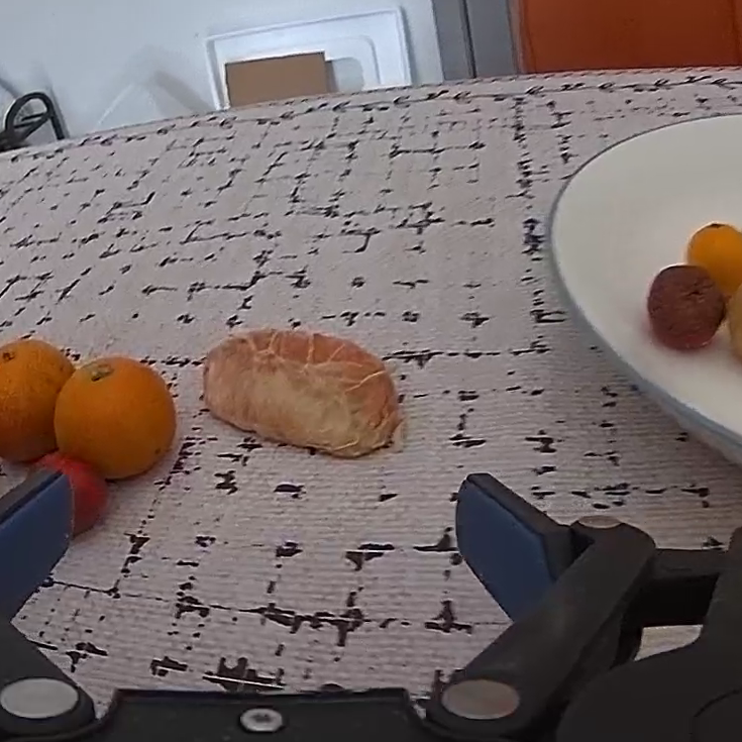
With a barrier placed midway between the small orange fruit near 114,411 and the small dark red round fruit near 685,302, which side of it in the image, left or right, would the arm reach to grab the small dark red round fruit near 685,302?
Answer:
right
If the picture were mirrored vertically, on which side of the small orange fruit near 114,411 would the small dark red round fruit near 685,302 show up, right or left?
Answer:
right
